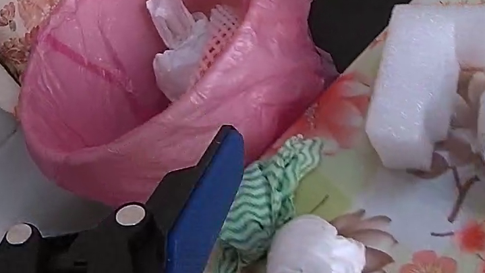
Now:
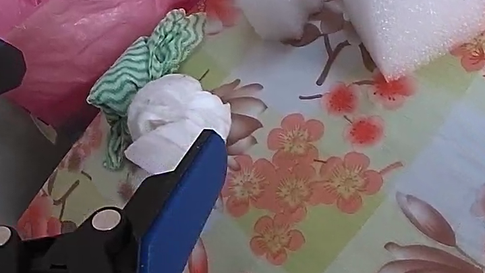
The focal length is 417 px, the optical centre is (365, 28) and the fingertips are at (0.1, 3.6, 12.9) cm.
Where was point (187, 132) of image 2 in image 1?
out of view
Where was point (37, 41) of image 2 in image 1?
[137, 162]
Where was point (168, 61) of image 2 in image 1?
[287, 189]
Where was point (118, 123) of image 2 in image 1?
[232, 251]
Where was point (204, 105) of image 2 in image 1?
[343, 254]
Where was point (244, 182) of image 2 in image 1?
out of view
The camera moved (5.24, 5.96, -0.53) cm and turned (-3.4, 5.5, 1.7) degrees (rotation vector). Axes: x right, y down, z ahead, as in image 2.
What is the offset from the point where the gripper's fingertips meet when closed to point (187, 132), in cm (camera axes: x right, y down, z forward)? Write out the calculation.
Match in image 1: out of view, so can't triangulate
Estimated depth ≈ 17.1 cm
Right of the camera ≈ -8.0 cm
Down from the camera ≈ 4.7 cm
Offset = (right, down, depth) − fingertips = (-8.0, 4.7, 17.1) − (0.1, 3.6, 12.9) = (-8.1, 1.1, 4.2) cm
Is that point where the fingertips would close? no
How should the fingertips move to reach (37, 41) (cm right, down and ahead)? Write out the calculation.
Match in image 1: (137, 162)
Lens distortion: too large to triangulate
Estimated depth ≈ 19.2 cm
Right of the camera ≈ -19.6 cm
Down from the camera ≈ 0.8 cm
Offset = (right, down, depth) − fingertips = (-19.6, 0.8, 19.2) − (0.1, 3.6, 12.9) = (-19.7, -2.8, 6.3) cm
Is that point where the fingertips would close? no
